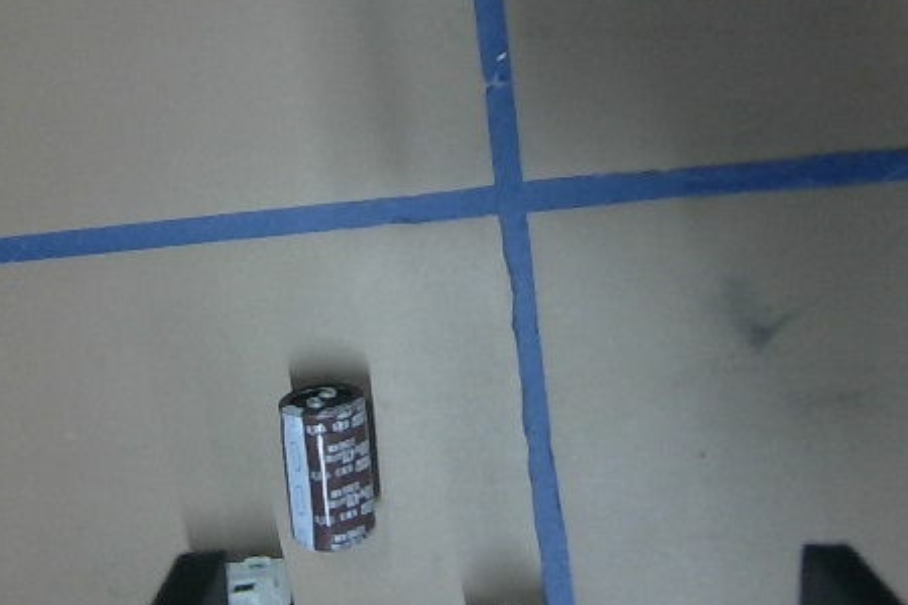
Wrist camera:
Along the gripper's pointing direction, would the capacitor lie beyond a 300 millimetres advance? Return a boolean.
False
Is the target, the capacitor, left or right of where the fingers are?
Relative to the gripper, the capacitor is on the left.
